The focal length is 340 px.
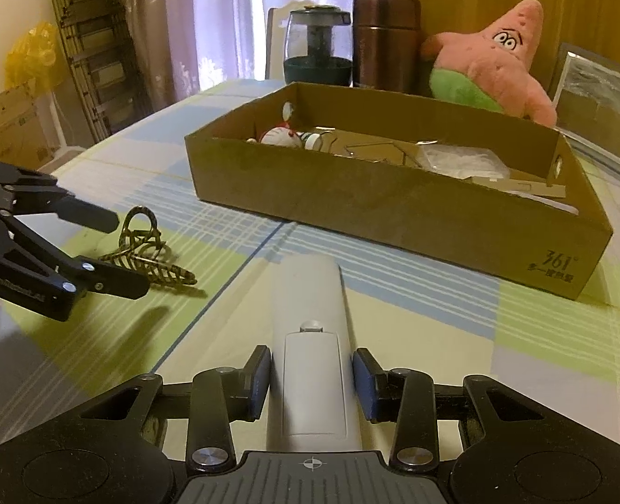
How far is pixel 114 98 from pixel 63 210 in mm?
2138

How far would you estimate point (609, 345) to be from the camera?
168 millimetres

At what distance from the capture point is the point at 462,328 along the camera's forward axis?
19.3 cm

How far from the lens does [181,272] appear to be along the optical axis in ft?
0.710

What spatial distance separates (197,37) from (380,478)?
77.77 inches

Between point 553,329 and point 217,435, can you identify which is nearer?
point 217,435

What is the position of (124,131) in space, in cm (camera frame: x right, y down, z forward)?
(-30.3, -20.2, 49.2)

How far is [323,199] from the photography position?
0.251 metres

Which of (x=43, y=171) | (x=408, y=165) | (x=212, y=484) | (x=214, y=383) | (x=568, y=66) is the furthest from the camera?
(x=43, y=171)

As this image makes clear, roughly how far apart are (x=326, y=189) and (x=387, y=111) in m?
0.209

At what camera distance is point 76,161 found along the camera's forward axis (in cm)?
41.8

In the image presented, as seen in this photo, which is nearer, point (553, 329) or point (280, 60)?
point (553, 329)

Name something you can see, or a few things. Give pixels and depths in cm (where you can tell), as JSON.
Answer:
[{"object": "white remote", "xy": [308, 294], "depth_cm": 17.7}, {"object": "brown canister", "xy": [385, 41], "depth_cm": 45.3}, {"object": "open cardboard box", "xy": [359, 196], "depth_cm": 23.6}, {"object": "dark glass jar", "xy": [317, 44]}, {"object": "folded ladder", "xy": [93, 55], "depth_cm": 155.9}, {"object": "pink star plush", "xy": [494, 60], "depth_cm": 38.0}]

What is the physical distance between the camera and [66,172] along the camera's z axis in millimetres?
393

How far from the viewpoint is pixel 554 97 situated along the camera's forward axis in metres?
0.420

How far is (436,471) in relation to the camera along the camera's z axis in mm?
52

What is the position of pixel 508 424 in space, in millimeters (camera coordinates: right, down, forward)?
(42, 36, 59)

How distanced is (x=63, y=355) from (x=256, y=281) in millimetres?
142
